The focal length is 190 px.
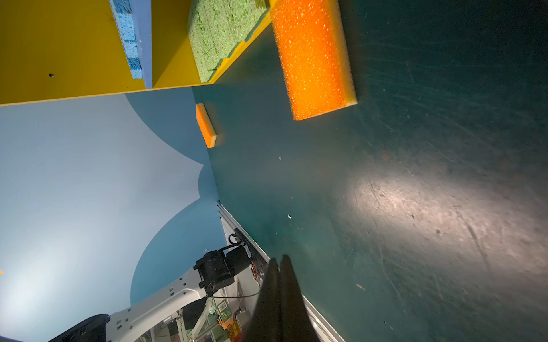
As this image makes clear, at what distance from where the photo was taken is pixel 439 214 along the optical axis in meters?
0.143

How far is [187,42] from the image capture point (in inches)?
16.98

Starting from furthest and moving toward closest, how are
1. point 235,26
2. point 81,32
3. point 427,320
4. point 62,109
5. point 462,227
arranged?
point 62,109 → point 81,32 → point 235,26 → point 427,320 → point 462,227

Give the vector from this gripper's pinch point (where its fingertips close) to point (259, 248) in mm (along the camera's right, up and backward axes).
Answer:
(-45, -182, -427)

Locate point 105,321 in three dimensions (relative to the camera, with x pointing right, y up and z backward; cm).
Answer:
(-36.5, -33.0, -41.3)

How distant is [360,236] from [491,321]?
0.329ft

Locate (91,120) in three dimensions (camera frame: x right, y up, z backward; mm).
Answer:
(-565, 105, -586)

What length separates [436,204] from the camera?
0.143 m

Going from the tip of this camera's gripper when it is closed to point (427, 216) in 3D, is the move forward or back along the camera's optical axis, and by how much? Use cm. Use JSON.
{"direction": "forward", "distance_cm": 5.7}

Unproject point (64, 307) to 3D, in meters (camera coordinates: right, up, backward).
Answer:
(-0.680, -0.455, -0.620)

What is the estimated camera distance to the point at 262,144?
1.131 feet

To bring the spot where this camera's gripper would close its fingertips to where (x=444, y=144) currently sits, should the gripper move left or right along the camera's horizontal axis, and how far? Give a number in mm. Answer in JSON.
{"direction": "right", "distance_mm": 115}

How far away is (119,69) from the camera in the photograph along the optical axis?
0.369 metres

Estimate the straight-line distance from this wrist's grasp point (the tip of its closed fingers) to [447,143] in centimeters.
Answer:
13.4

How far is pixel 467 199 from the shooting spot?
12.8 centimetres

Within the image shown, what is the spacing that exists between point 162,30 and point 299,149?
1.270ft

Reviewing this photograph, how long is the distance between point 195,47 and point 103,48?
162 mm

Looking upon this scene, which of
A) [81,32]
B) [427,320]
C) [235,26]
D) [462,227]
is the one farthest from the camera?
[81,32]

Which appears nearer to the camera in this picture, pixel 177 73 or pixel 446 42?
pixel 446 42

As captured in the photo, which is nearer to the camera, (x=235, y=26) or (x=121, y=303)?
(x=235, y=26)

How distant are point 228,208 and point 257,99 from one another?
18.38 inches

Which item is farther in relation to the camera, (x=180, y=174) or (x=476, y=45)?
(x=180, y=174)

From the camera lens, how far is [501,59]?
0.327 feet

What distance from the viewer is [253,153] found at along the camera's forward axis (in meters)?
0.388

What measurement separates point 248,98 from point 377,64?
0.775 ft

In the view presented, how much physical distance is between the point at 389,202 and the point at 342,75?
0.373 ft

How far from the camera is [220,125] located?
20.51 inches
